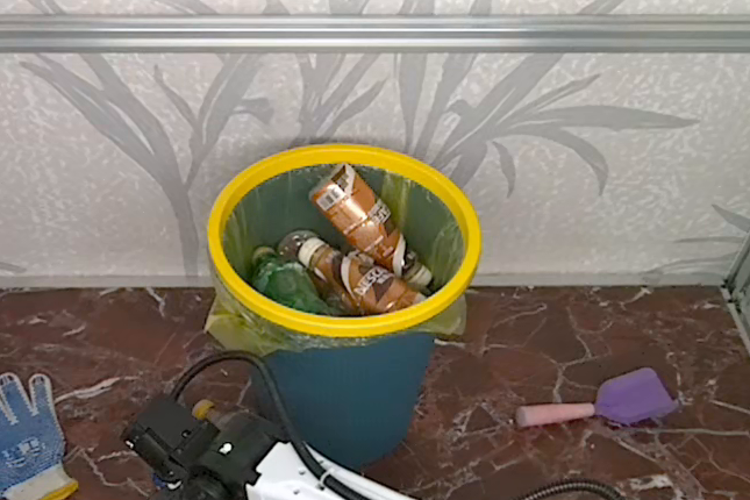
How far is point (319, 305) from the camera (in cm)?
88.6
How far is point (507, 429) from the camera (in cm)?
107.9
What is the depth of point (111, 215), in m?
1.201
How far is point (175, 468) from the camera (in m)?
0.763
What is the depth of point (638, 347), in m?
1.177
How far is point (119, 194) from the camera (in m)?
1.170
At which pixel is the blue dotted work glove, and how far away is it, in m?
(21, 458), 1.045 m
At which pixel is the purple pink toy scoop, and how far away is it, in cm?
(630, 398), 110.2 cm
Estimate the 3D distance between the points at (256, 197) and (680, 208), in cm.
64.0
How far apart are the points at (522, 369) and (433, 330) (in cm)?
34.5
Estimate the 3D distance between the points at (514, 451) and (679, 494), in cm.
19.6
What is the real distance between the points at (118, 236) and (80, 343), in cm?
16.6
